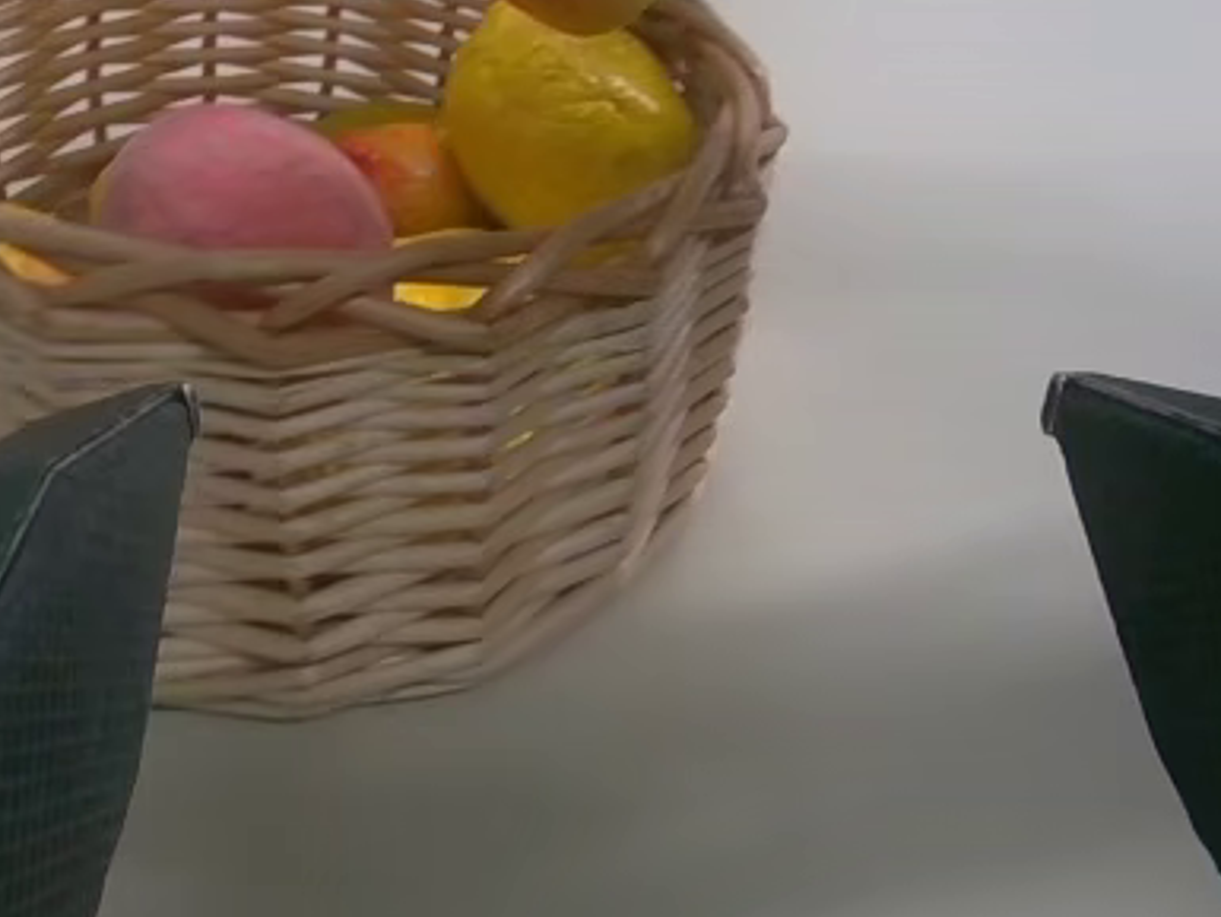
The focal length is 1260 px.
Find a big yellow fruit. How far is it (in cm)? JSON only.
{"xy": [562, 122], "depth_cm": 28.4}
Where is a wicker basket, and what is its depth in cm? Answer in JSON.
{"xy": [429, 487], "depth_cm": 20.6}
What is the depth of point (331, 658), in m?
0.229
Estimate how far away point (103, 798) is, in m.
0.077
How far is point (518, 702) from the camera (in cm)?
24.5
